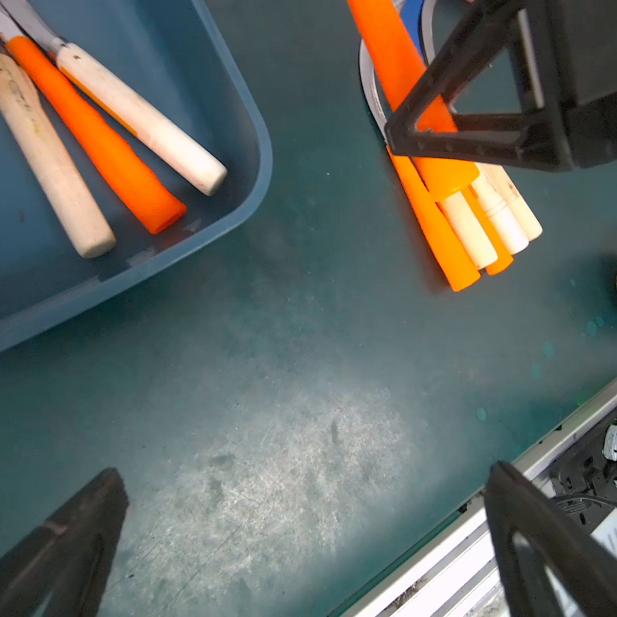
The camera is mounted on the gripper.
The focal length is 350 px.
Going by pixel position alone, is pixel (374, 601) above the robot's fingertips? No.
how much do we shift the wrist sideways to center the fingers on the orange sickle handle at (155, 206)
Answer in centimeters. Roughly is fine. Left by 10 cm.
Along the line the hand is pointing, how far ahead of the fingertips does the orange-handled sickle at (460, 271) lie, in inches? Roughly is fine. 9 in.
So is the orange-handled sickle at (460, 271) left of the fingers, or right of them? Right.
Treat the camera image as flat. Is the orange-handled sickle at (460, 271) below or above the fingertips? Above.
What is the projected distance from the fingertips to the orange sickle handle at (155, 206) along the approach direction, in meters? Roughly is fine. 0.18 m.
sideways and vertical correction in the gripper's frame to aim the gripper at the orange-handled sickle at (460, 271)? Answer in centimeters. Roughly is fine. Right by 15 cm, down by 3 cm.
